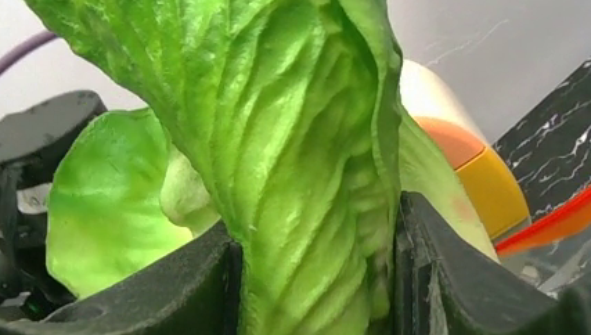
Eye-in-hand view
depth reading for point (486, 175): 19.1 inches
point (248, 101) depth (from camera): 4.1 inches
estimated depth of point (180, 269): 3.8 inches
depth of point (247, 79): 4.1 inches
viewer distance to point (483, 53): 31.0 inches
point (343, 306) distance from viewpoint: 4.3 inches
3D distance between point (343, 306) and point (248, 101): 1.6 inches
